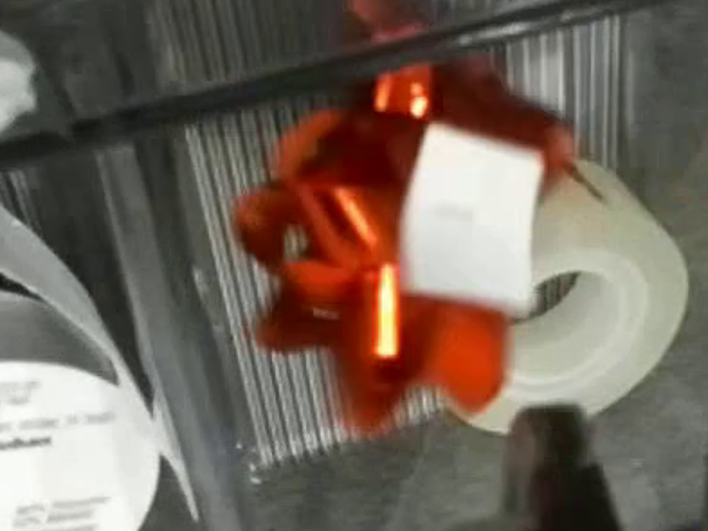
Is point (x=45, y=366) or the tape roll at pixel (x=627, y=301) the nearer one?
point (x=45, y=366)
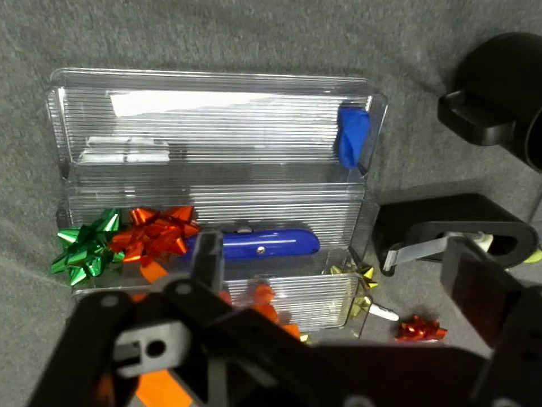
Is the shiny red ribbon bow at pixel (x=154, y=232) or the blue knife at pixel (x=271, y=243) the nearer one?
shiny red ribbon bow
